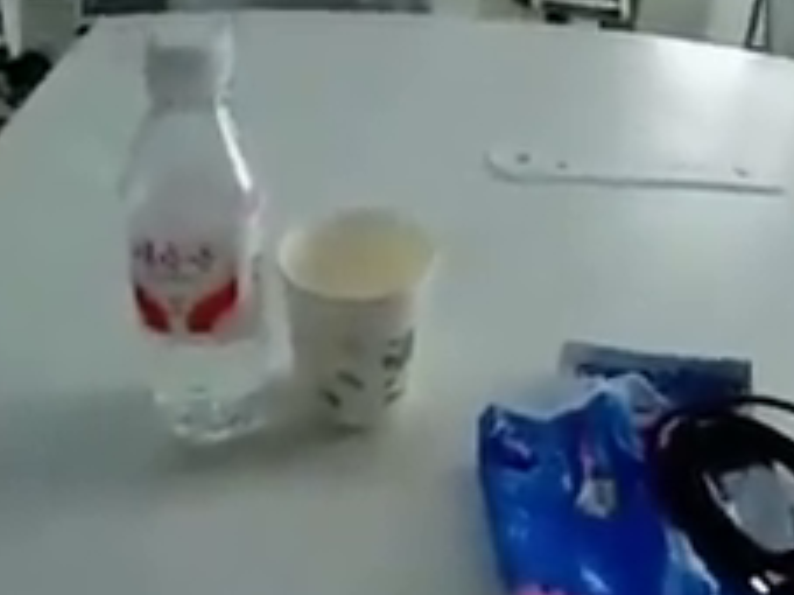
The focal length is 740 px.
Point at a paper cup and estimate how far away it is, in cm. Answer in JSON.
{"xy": [351, 271], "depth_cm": 32.3}
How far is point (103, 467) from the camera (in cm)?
29.0
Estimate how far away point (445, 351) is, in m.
0.388
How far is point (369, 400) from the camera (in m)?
0.319
